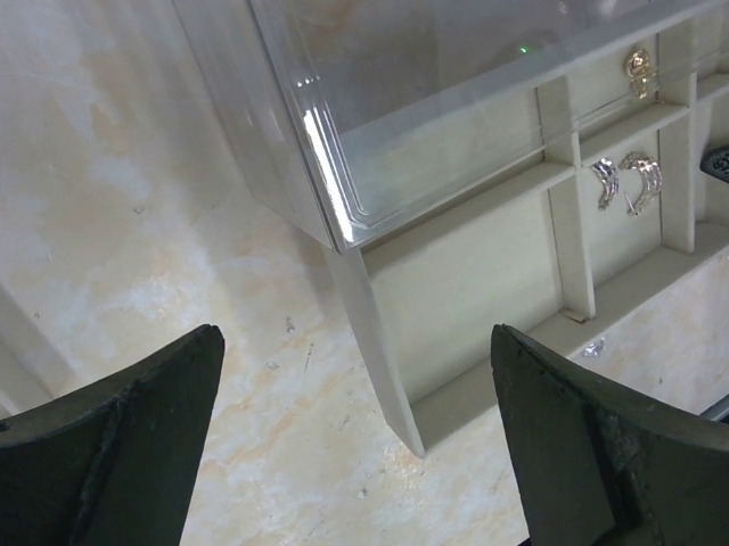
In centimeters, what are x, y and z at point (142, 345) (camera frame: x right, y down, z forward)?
(-10.9, 3.5, 23.8)

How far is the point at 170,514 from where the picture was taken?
0.11 meters

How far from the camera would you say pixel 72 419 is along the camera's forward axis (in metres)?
0.08

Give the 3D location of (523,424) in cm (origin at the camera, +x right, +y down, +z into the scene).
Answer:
(3.9, 3.7, 12.0)

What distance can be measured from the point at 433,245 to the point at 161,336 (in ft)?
0.46

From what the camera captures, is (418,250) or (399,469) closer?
(418,250)

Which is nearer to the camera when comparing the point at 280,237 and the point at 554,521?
the point at 554,521

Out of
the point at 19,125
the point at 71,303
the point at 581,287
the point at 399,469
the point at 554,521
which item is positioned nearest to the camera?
the point at 554,521

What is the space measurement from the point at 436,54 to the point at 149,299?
0.633 feet

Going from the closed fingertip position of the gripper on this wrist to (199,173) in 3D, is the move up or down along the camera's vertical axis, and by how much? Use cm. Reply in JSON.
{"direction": "up", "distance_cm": 6.5}

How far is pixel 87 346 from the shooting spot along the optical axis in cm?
22.6

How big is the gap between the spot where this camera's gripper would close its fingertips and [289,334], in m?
0.13

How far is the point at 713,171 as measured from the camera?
26.2cm

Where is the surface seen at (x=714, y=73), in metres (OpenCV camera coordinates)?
(0.168, -0.096, 0.237)

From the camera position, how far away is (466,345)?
0.23 metres

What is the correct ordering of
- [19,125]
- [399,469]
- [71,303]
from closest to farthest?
[19,125], [71,303], [399,469]

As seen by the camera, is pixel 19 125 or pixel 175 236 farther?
pixel 175 236

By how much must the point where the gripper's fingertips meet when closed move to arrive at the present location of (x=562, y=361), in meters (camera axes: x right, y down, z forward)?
(0.047, 0.000, -0.039)

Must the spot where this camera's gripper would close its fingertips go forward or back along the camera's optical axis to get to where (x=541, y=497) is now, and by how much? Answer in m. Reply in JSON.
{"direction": "back", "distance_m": 0.040}

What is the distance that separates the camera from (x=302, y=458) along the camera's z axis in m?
0.30

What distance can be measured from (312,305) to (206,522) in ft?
0.48

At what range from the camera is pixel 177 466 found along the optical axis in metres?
0.11

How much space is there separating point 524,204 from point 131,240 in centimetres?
17.7

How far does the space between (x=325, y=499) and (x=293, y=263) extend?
168 millimetres

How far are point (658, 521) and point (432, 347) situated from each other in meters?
0.16

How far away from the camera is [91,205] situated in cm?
20.9

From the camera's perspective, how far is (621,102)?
218 mm
